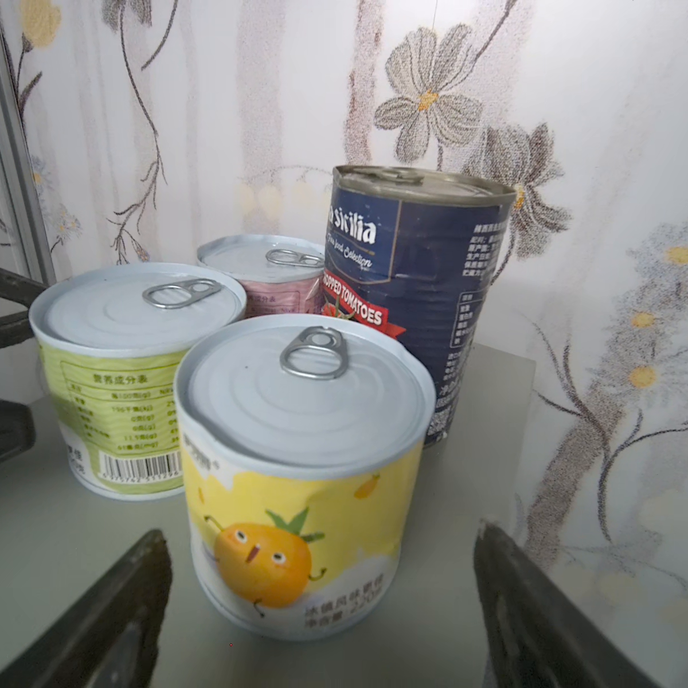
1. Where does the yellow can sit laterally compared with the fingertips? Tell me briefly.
Estimate: 0.4 cm to the left.
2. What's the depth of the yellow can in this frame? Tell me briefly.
Estimated at 8.4 cm.
